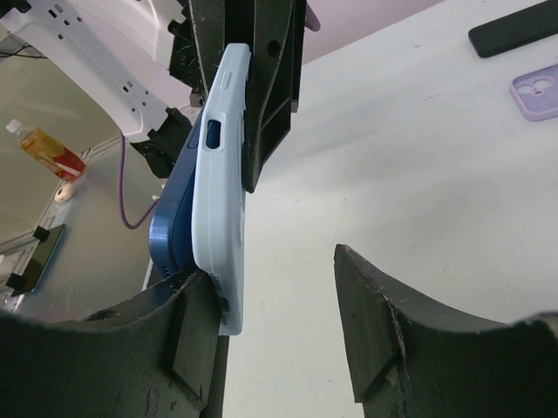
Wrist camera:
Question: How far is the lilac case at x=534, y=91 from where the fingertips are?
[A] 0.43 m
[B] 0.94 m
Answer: [A]

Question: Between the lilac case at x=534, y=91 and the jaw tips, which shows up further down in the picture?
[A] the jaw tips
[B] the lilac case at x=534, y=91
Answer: [A]

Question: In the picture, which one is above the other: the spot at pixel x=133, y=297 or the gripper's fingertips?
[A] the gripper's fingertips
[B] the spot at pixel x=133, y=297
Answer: [A]

